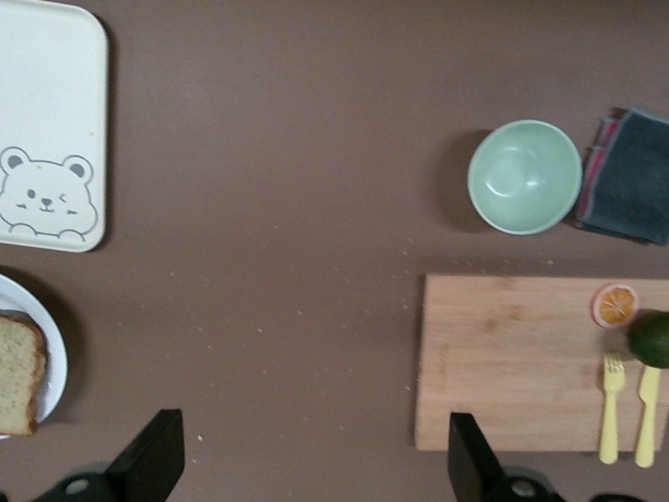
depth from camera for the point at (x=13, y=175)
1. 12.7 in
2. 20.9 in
2
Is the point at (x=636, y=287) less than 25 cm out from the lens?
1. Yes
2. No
2
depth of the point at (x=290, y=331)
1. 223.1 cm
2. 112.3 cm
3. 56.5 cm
3
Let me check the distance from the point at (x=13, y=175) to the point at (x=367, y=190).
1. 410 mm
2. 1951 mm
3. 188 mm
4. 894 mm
1
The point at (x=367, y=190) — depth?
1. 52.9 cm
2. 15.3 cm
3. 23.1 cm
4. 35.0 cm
1
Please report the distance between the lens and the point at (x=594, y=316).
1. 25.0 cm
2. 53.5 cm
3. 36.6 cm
2
